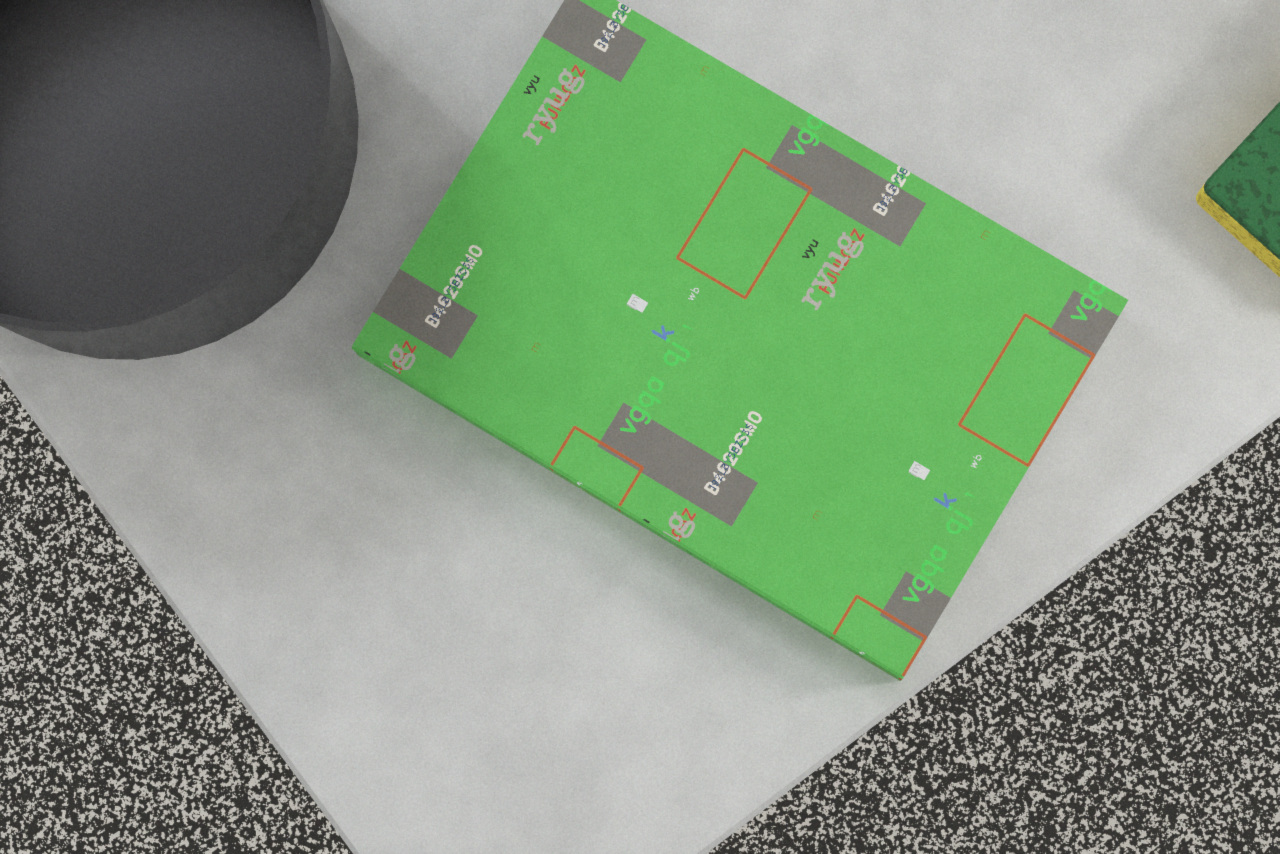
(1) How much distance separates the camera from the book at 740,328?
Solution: 116.0cm
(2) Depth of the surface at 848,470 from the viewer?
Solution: 115.3cm
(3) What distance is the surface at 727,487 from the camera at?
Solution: 115.4cm
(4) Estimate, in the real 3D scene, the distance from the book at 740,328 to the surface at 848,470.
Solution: 6.2cm
